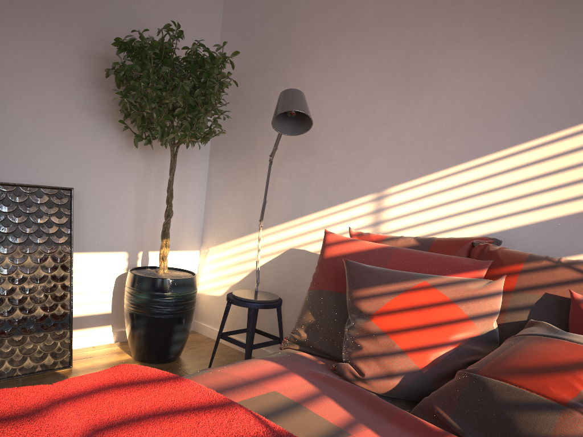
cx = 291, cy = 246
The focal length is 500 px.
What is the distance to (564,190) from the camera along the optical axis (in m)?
2.14

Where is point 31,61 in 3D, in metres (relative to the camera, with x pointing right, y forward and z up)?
(-1.42, 2.74, 1.00)

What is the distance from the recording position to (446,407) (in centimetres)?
142

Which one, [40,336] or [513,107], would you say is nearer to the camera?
[513,107]

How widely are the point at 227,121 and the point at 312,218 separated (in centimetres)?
106

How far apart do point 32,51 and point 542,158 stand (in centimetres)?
264

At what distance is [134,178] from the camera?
3299mm

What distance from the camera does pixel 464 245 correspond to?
7.26ft

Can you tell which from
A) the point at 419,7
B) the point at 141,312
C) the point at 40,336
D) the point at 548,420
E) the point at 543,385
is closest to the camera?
the point at 548,420

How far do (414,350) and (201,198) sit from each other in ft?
7.97

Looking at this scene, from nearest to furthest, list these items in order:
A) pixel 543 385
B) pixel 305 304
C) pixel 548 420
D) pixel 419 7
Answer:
pixel 548 420 < pixel 543 385 < pixel 305 304 < pixel 419 7

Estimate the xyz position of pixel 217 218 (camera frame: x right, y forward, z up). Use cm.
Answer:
(-54, 366, 20)

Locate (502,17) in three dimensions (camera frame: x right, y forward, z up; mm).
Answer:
(964, 2304, 1044)

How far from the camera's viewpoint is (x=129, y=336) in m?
3.06

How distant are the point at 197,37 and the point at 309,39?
89 centimetres

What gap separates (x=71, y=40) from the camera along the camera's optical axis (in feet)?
9.44

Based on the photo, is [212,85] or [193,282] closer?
[212,85]

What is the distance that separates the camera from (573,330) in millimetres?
1647

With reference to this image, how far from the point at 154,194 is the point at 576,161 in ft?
8.21

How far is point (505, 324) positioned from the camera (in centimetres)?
184

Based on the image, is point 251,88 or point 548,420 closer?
point 548,420

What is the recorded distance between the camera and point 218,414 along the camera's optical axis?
1.12 metres

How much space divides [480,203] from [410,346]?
1017 millimetres
